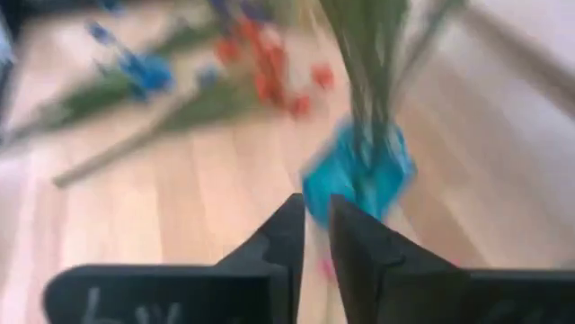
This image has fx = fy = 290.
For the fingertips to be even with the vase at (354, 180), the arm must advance 8.5 cm.
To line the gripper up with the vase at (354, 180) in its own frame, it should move 3.4 cm right and 2.5 cm down.
